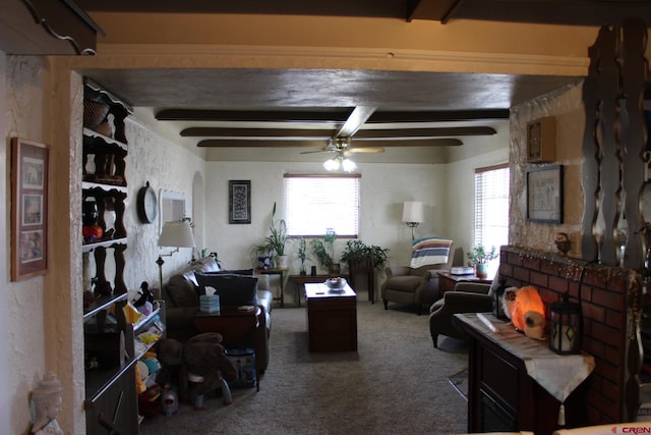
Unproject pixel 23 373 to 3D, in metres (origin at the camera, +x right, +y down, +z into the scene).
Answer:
(-1.19, 0.61, 1.84)

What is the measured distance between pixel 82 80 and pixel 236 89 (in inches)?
26.7

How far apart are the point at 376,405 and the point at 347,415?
257mm

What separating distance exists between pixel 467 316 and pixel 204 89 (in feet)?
6.22

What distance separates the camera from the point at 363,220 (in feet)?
23.3

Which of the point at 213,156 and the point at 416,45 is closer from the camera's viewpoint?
the point at 416,45

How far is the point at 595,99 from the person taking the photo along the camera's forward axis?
2.12 meters

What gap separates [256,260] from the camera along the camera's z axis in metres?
6.87

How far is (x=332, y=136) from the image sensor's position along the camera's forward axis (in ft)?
18.4

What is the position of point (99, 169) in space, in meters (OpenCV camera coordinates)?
(-1.21, -0.25, 2.49)

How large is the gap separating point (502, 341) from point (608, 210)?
2.51 ft

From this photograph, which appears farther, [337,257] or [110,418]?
[337,257]

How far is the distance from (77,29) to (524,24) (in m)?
1.83

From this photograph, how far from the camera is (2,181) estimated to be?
166 cm

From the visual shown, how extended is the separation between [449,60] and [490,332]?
1346mm

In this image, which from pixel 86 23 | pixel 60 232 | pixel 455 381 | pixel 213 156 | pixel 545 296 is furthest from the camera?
pixel 213 156

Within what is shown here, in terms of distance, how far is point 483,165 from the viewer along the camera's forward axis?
5980 mm

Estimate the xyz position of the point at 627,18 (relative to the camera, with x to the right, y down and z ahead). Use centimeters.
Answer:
(134, -88, 207)

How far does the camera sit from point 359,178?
712 centimetres

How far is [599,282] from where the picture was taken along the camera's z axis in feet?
6.61

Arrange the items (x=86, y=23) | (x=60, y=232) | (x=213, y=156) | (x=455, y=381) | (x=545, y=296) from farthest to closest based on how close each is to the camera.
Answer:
(x=213, y=156) → (x=455, y=381) → (x=545, y=296) → (x=60, y=232) → (x=86, y=23)

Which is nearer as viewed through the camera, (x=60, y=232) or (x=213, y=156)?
(x=60, y=232)

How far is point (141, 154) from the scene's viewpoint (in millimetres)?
4023
